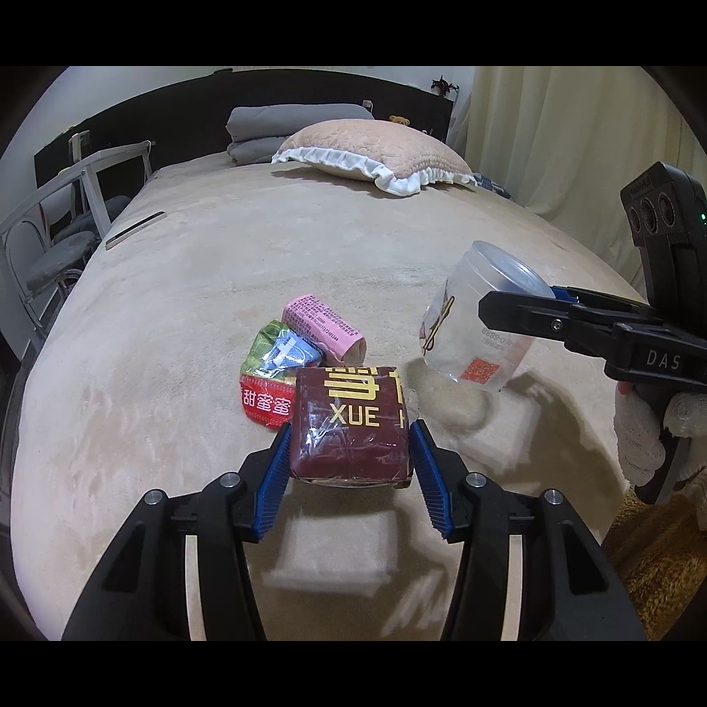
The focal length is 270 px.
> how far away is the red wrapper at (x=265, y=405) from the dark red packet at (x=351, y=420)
That's roughly 75 mm.
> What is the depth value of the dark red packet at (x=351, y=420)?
112 mm.
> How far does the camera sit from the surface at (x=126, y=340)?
Roughly 183 mm from the viewpoint.
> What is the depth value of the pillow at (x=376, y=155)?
Close to 475 mm.
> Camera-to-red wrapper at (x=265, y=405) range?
It's roughly 164 mm from the lens.
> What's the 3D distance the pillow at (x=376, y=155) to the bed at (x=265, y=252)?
Approximately 401 mm.
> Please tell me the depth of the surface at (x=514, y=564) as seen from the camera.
Approximately 119 mm.
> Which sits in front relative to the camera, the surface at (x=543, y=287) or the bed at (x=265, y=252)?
The surface at (x=543, y=287).
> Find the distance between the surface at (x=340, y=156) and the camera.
That's 505 mm.
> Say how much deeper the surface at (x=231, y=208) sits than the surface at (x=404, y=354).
196 mm.
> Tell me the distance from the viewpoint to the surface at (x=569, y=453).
The depth is 176 mm.
